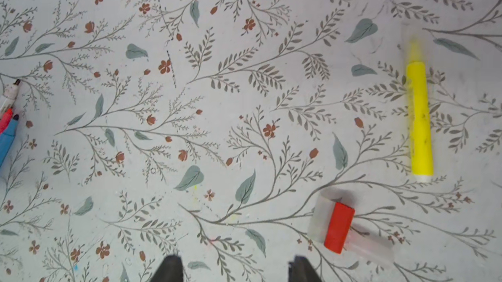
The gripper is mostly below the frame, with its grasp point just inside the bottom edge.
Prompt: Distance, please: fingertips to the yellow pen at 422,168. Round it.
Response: Approximately 8 in.

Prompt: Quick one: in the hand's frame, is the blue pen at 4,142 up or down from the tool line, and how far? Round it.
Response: Shift 4 in down.

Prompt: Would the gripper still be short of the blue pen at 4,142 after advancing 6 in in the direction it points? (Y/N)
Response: Y

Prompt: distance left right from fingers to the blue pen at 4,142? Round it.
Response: I'd say 11 in to the left.

